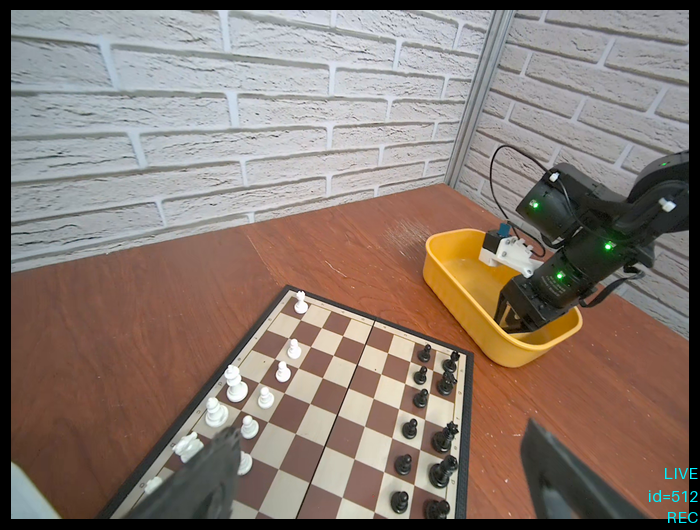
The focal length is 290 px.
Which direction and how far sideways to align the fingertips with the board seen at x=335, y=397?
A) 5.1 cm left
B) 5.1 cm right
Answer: A)
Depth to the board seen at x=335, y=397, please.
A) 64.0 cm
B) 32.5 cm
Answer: B)
